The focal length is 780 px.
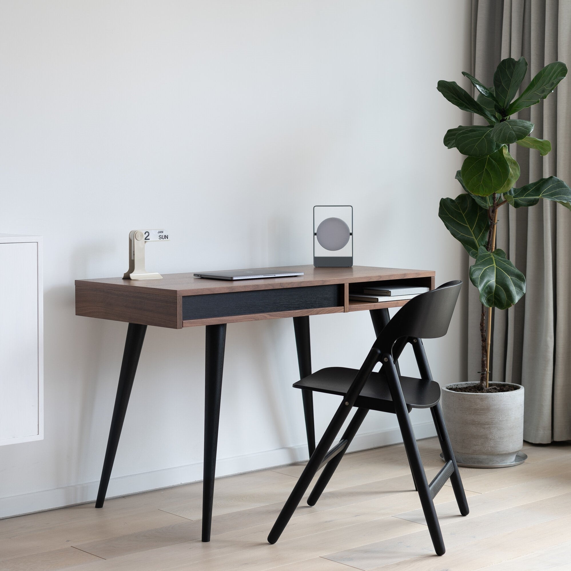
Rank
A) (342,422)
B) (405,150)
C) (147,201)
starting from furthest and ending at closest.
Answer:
1. (405,150)
2. (147,201)
3. (342,422)

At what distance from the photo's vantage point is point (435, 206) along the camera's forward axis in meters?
3.52

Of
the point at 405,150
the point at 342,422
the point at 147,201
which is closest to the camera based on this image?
the point at 342,422

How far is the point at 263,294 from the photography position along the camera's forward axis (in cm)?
238

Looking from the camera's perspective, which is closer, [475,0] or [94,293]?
[94,293]

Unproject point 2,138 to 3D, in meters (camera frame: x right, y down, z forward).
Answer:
(-0.88, -0.46, 2.42)

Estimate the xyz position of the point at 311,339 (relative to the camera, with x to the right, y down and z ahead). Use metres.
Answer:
(0.11, 0.22, 3.18)

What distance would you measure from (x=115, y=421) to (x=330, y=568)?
2.90ft

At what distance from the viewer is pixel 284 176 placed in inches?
120

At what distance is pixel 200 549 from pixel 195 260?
1.05m

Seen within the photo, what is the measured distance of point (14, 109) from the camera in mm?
2438

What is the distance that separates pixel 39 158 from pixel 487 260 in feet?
5.33

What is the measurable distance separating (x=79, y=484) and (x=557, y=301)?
207cm

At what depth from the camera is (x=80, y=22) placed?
2547mm

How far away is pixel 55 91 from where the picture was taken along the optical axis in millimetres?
2512

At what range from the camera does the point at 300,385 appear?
2.33 m

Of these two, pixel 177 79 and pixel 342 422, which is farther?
pixel 177 79

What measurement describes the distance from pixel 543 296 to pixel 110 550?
6.80ft

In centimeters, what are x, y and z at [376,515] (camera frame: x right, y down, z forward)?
(29, 74, 250)

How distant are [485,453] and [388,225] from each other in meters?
1.03

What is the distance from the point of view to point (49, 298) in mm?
2543

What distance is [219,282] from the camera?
235 centimetres
